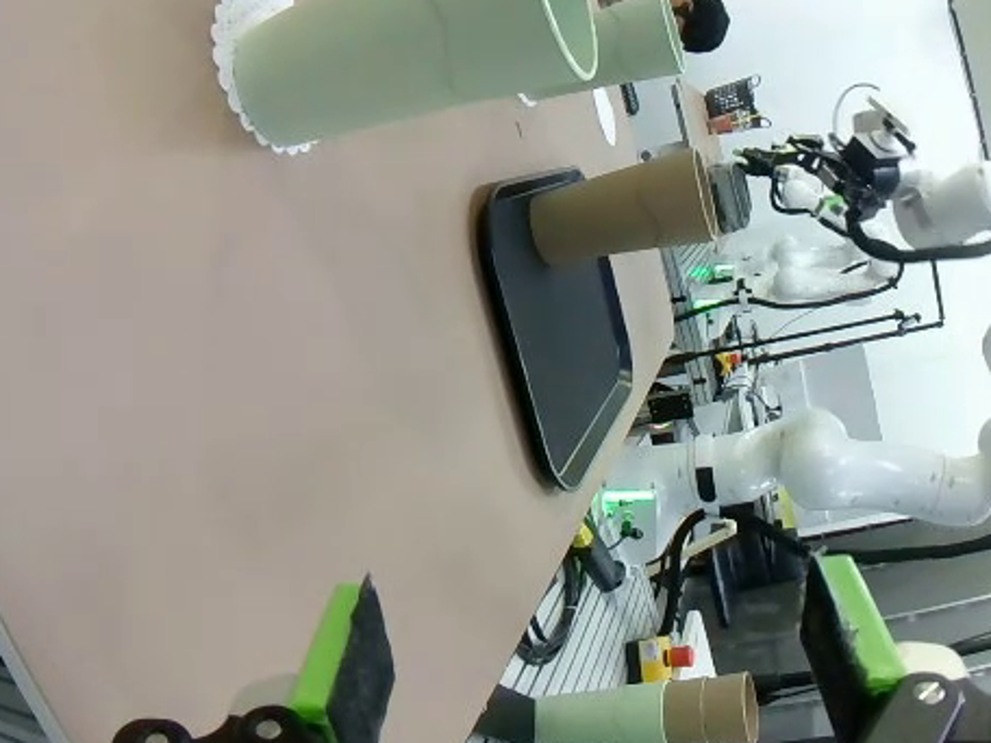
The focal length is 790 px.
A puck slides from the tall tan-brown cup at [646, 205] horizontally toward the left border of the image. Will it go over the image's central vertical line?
yes
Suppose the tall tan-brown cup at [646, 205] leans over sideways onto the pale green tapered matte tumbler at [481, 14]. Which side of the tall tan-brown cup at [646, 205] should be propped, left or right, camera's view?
left
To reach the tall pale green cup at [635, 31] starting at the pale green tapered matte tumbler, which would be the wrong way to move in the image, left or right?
left
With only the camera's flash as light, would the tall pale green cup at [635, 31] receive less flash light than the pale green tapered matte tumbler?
yes
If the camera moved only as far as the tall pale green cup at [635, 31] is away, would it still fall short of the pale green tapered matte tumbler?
no
